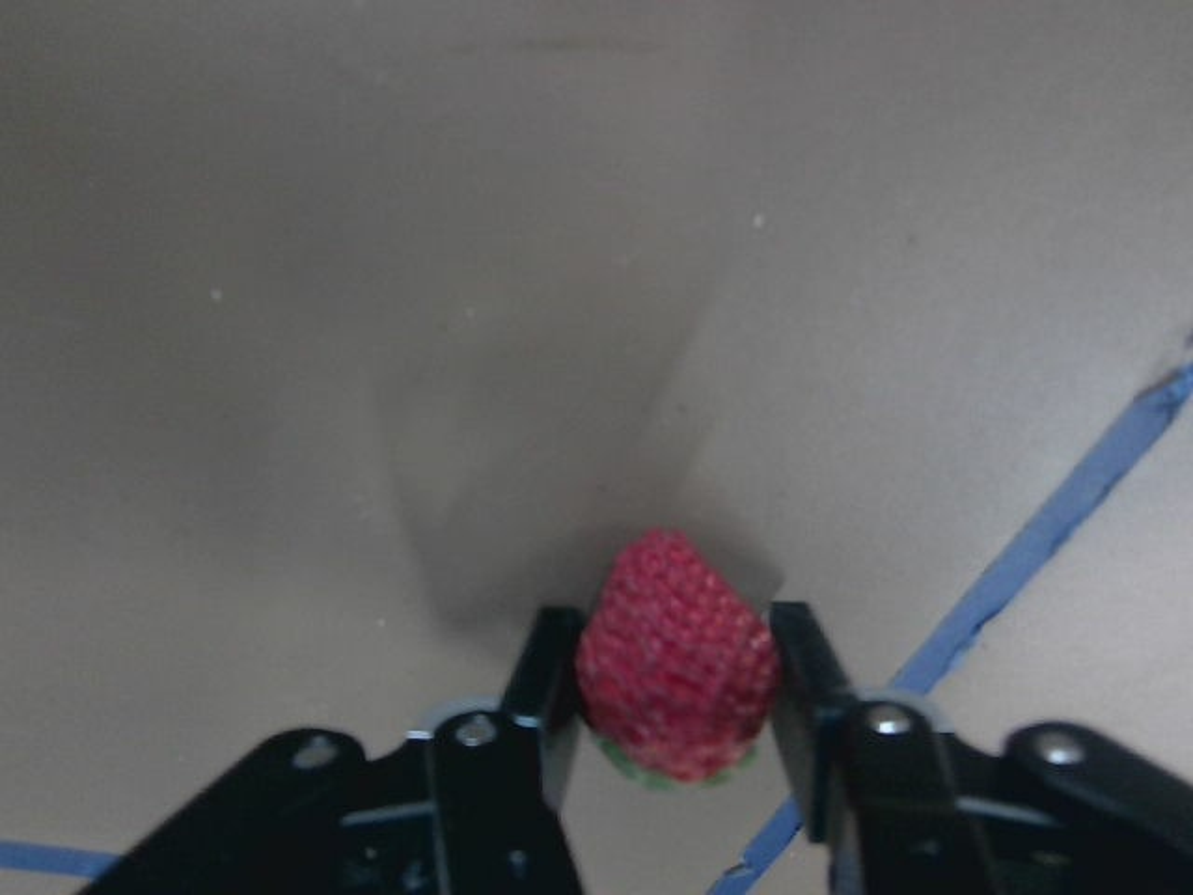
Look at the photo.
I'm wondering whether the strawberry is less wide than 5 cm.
yep
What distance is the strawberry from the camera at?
I'd estimate 12.8 cm.
